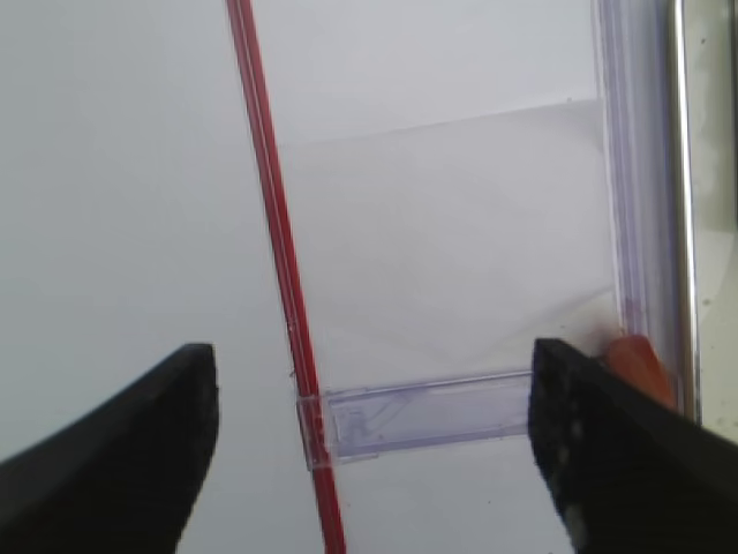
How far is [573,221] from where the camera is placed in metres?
0.273

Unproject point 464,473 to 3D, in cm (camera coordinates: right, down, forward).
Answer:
(5.0, 11.9, 30.1)

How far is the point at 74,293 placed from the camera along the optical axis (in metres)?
0.288

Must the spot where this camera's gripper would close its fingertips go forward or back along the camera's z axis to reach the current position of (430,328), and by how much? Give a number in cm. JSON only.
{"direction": "forward", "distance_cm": 16.4}

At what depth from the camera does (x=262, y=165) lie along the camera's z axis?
0.893 feet

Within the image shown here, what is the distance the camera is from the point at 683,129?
0.260m

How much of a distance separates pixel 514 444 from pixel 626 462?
0.758 ft

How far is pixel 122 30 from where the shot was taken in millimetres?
262

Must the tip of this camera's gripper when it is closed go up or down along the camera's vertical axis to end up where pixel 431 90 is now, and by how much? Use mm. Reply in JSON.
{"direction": "up", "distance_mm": 102}

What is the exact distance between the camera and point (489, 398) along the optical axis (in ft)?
0.957

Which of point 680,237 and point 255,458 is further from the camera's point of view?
point 255,458

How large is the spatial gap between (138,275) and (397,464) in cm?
16.6

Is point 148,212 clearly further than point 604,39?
Yes

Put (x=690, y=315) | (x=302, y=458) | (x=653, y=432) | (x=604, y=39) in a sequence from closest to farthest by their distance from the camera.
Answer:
(x=653, y=432) → (x=604, y=39) → (x=690, y=315) → (x=302, y=458)

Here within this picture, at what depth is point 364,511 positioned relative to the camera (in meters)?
0.307

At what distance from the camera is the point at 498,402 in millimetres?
292

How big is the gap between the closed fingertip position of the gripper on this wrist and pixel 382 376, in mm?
175

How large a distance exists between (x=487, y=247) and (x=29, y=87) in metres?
0.231

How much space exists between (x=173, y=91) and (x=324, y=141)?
74 mm

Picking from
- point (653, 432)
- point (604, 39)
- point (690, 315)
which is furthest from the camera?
point (690, 315)

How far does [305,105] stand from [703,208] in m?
0.194

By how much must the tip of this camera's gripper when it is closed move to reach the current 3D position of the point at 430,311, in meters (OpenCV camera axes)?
(0.029, 0.003, 0.163)

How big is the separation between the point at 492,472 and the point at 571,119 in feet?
0.604

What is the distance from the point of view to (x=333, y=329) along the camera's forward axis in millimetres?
287

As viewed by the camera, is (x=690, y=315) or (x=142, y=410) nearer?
(x=142, y=410)

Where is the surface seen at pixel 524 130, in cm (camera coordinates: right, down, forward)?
(7.2, -5.5, 26.5)

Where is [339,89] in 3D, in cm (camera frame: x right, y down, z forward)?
(-1.4, -7.5, 26.4)
